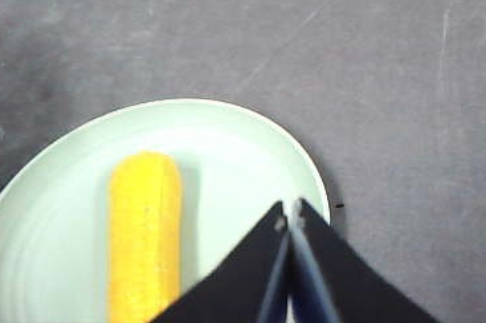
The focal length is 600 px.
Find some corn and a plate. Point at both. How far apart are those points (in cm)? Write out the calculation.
Corn: pixel (143, 286), depth ≈ 29.5 cm
Plate: pixel (35, 274), depth ≈ 34.4 cm
Difference across the image ≈ 7.4 cm
Depth difference = 34.4 - 29.5 = 4.9 cm
Total distance = √(difference across the image² + depth difference²) = √(7.4² + 4.9²) = 8.9 cm
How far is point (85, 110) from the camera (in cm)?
44.0
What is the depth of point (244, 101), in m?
0.43
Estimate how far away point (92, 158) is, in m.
0.39
